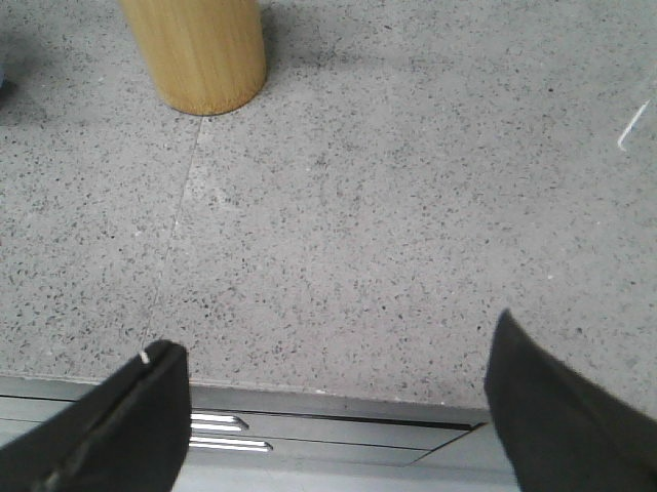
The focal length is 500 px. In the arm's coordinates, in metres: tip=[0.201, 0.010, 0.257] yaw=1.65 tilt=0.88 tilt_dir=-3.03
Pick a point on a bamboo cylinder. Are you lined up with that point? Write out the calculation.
Bamboo cylinder: pixel (201, 46)
Going straight down, the gripper lands at: (348, 453)
Gap right in the image ≈ -0.078 m
Gap up in the image ≈ 0.211 m
Image right, in the arm's axes = (cos(yaw), sin(yaw)) = (cos(1.65), sin(1.65)) = (-0.079, 0.997)
Image up, in the arm's axes = (-sin(yaw), cos(yaw)) = (-0.997, -0.079)
Move = gap right × image right + gap up × image up = -0.078 × (-0.079, 0.997) + 0.211 × (-0.997, -0.079) = (-0.204, -0.094) m
Target = tip + move = (0.201, 0.010) + (-0.204, -0.094) = (-0.003, -0.084) m
Length of the move = √((-0.204)² + (-0.094)²) = 0.225 m
Lined up (within 0.02 m)? 0.225 ≥ 0.02, so no
